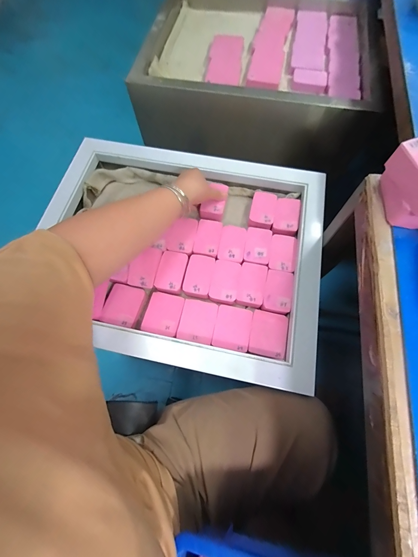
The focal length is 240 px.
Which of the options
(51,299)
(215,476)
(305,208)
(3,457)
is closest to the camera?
(3,457)

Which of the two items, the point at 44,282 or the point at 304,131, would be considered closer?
the point at 44,282

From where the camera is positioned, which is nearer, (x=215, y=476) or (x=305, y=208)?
(x=215, y=476)

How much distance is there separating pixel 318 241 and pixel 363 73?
408mm

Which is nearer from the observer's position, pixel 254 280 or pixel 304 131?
pixel 254 280

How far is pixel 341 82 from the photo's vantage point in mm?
520

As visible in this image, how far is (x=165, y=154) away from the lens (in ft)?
1.665

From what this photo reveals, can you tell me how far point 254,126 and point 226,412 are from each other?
59.0cm

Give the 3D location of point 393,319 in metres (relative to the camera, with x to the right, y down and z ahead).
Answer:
(0.169, 0.038, 0.224)

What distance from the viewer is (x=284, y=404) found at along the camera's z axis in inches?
14.61

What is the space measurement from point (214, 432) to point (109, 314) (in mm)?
247

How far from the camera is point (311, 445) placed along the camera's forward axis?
1.153 feet

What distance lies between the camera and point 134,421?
0.364 m

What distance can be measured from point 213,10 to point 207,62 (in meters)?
0.235

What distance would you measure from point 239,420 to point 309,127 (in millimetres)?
575

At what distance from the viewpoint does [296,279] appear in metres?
0.409

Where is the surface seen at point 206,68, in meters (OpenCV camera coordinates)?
(-0.006, -0.475, 0.552)

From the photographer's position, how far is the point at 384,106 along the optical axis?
442 mm

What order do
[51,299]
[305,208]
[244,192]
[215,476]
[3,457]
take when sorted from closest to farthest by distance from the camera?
[3,457], [51,299], [215,476], [305,208], [244,192]

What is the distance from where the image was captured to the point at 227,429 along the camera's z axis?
369 millimetres

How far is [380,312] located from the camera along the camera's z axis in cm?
22.9

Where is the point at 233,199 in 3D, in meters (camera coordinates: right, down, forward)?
(0.051, -0.163, 0.506)

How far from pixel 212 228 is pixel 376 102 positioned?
38.4cm
